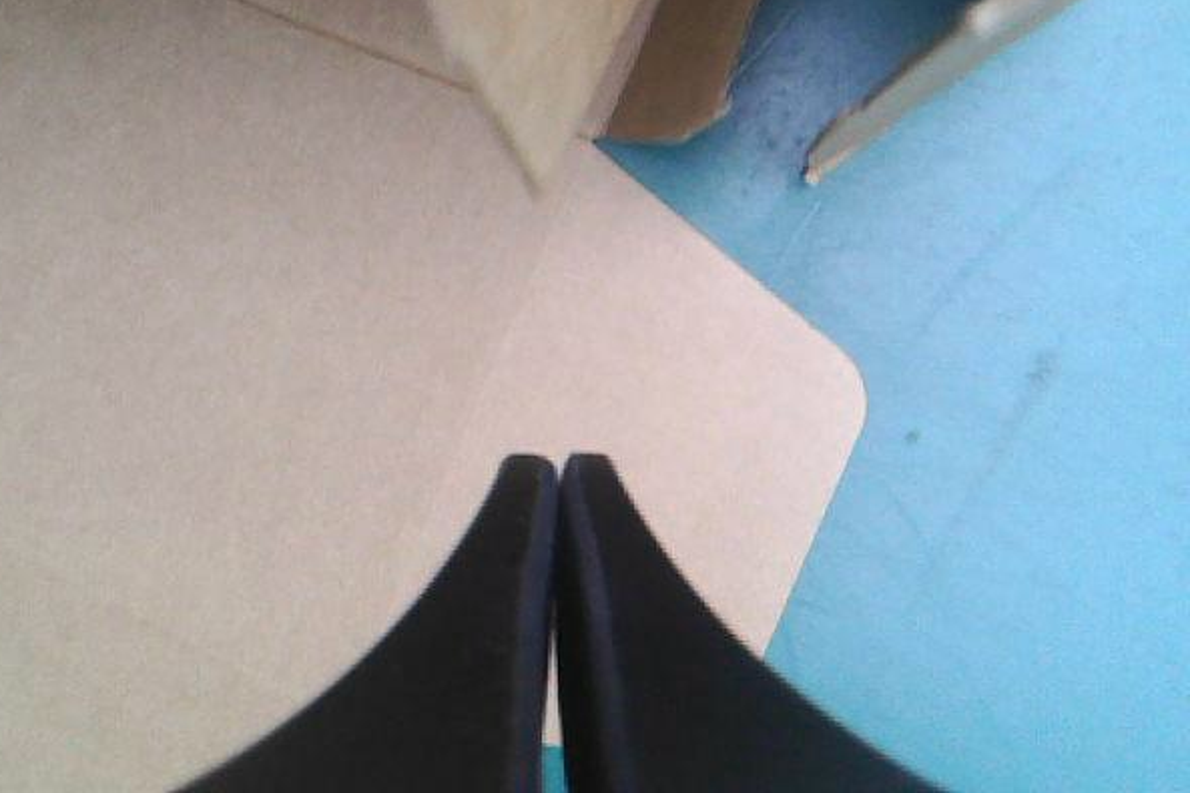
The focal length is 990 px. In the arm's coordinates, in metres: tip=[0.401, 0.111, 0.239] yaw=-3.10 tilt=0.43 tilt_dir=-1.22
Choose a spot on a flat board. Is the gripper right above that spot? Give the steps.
Flat board: at (209, 334)
Going straight down, the gripper lands at: (626, 402)
Offset right in the picture ≈ -0.126 m
Offset up in the picture ≈ 0.016 m
Picture right, in the arm's axes = (cos(yaw), sin(yaw)) = (cos(-3.10), sin(-3.10)) = (-0.999, -0.042)
Picture up, in the arm's axes = (-sin(yaw), cos(yaw)) = (0.042, -0.999)
Move = offset right * picture right + offset up * picture up = -0.126 * (-0.999, -0.042) + 0.016 * (0.042, -0.999) = (0.127, -0.011) m
Goal = tip + move = (0.401, 0.111) + (0.127, -0.011) = (0.528, 0.100) m
Length of the move = sqrt(0.127^2 + (-0.011)^2) = 0.127 m
Lined up (within 0.02 m)? 0.127 >= 0.02, so no
